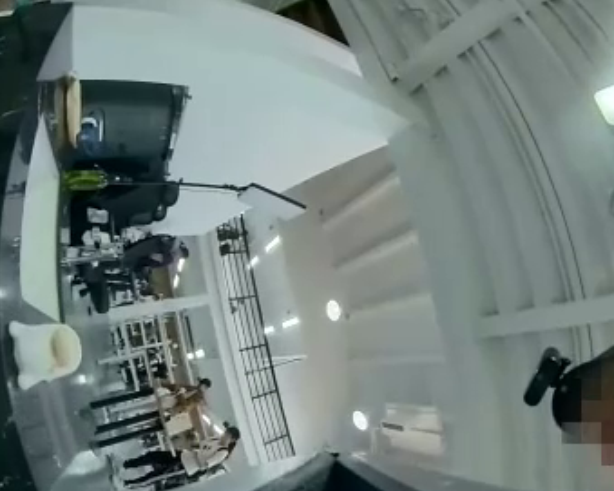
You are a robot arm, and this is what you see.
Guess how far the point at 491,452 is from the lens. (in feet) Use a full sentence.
The distance between the lens and the point at 491,452 is 4 feet.
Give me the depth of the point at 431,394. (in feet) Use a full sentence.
The range from the camera to the point at 431,394 is 17 feet.
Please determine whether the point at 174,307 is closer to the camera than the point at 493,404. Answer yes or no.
No
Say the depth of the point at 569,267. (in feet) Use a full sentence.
In camera coordinates, the point at 569,267 has a depth of 4 feet.
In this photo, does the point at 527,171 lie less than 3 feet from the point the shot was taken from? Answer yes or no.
No
